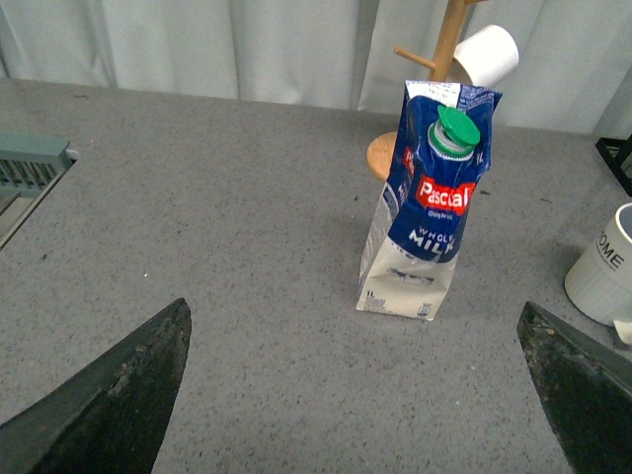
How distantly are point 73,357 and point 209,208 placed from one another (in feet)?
0.681

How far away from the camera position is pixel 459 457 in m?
0.295

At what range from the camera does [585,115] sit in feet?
2.055

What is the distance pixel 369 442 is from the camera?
29.7 centimetres

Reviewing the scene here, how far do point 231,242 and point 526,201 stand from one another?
38.0cm

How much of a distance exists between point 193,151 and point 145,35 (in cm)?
21.3

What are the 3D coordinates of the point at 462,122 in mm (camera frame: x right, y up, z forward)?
(93, 76, 248)

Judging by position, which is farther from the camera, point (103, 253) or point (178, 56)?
point (178, 56)

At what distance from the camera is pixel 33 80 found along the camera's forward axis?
0.648 metres

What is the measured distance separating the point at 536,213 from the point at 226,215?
38.6 cm

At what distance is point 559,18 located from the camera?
53.0 centimetres

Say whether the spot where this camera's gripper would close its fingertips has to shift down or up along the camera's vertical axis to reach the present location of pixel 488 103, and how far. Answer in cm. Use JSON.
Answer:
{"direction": "up", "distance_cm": 11.1}

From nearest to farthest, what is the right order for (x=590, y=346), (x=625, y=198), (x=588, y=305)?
(x=590, y=346), (x=588, y=305), (x=625, y=198)

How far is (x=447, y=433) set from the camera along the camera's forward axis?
306mm

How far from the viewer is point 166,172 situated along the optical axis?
504 millimetres

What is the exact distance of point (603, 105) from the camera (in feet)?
2.010

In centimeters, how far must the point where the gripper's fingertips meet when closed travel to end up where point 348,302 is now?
28.6

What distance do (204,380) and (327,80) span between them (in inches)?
18.90

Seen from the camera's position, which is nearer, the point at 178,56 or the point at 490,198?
the point at 490,198

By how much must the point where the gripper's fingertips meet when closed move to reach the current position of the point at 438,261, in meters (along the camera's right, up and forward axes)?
(0.080, 0.005, 0.185)

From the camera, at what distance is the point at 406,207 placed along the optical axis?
27.3 centimetres

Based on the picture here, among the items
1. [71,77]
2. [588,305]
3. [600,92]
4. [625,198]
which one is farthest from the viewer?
[71,77]

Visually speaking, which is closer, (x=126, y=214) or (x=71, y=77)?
(x=126, y=214)

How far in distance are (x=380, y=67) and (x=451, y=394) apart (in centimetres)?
46.2

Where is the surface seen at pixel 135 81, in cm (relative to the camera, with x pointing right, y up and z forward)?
(-29.4, 26.5, 64.1)

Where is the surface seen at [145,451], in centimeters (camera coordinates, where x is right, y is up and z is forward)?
(-3.5, -4.3, 8.0)

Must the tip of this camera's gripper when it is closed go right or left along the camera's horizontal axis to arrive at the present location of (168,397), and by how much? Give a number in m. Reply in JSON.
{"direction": "left", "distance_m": 0.043}
